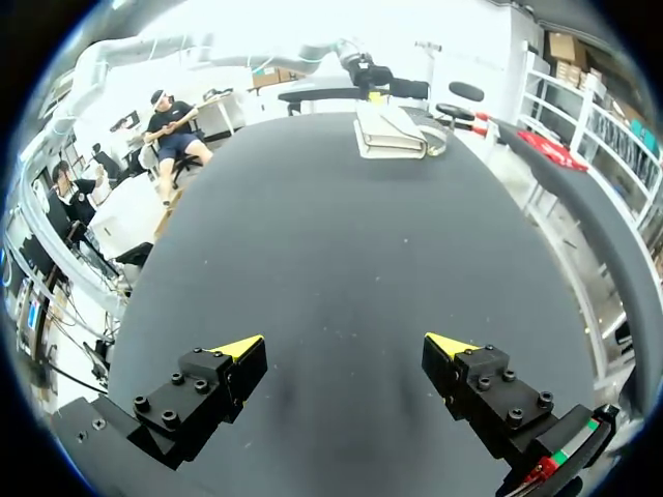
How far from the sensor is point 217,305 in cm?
21.5

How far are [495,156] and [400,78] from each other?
179.8cm

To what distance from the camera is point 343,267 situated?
0.245m

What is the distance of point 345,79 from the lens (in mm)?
1418

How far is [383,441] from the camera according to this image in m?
0.133

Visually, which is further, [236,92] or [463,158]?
[236,92]

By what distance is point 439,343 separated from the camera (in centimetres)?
9.4

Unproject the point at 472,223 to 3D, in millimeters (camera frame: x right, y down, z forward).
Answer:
(197, -52, 290)

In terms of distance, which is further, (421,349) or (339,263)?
(339,263)

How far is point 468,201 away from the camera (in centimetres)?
32.5

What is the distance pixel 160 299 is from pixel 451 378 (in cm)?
32.5

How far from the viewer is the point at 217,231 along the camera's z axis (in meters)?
0.289

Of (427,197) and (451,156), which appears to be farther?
(451,156)

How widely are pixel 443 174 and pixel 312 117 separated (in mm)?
485

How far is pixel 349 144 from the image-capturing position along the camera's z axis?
1.483ft

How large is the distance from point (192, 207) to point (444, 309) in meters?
0.436

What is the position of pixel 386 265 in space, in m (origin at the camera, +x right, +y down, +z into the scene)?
(0.049, 0.010, 0.246)
